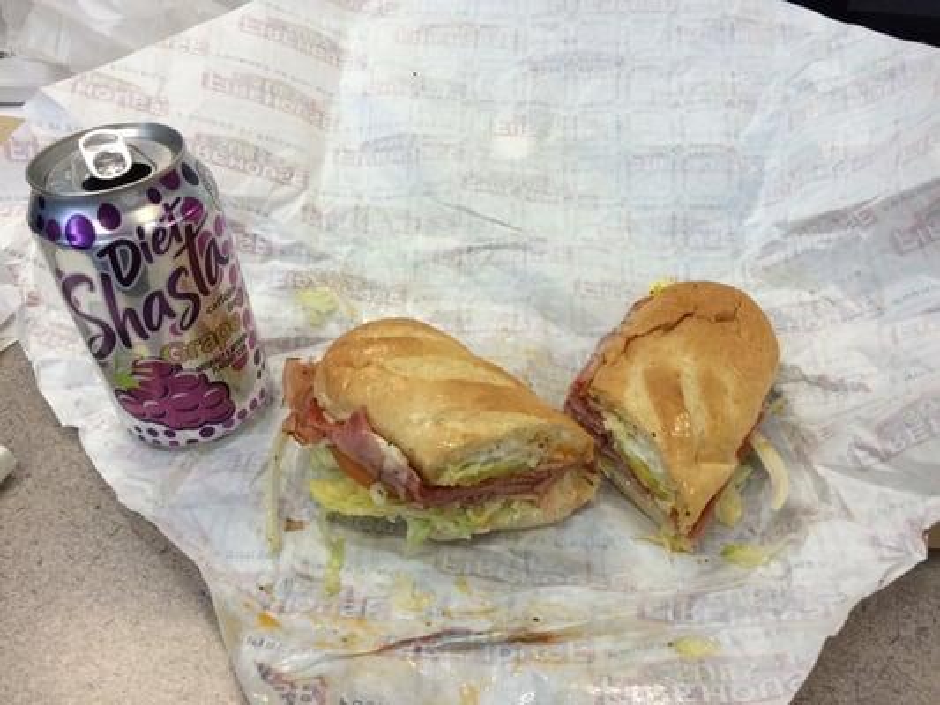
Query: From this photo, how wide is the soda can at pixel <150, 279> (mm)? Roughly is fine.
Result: 64 mm
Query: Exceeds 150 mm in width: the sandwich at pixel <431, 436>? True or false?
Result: false
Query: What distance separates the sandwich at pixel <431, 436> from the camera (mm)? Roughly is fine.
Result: 507 mm
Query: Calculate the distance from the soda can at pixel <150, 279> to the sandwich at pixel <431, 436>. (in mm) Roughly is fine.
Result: 117 mm
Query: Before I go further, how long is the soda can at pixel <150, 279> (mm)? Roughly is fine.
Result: 122 mm
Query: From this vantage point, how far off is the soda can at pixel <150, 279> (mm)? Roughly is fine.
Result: 495 mm
